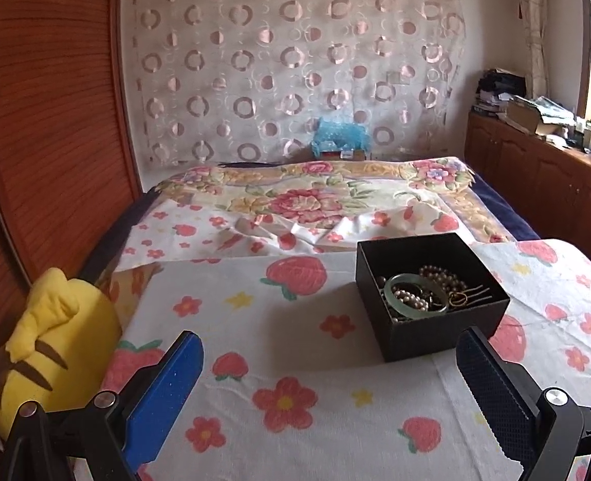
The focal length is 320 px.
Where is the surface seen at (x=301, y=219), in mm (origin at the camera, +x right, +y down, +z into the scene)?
(22, -72, 1084)

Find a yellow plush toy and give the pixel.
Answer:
(49, 345)

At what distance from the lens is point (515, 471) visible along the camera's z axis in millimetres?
154

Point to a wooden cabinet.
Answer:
[588,185]

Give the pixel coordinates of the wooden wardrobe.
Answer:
[22,98]

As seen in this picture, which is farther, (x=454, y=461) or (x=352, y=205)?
(x=352, y=205)

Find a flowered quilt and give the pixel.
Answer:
[331, 197]

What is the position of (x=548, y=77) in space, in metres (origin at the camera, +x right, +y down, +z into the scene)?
(1.661, -1.120, 1.399)

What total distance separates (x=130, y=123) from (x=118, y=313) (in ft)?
6.20

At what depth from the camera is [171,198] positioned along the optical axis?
46.24 inches

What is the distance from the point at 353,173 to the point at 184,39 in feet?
4.79

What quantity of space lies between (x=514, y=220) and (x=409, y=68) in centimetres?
134.9

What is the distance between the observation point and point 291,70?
1.84 meters

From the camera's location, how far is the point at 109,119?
99.2 cm

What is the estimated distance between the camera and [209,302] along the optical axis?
361 mm

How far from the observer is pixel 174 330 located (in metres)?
0.33

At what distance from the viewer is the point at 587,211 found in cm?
98.4

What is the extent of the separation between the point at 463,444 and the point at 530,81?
2.28m

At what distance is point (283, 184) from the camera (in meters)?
1.35

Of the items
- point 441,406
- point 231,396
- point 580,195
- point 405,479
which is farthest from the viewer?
point 580,195

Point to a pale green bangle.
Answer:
(413, 299)

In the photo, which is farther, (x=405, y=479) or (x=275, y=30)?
(x=275, y=30)
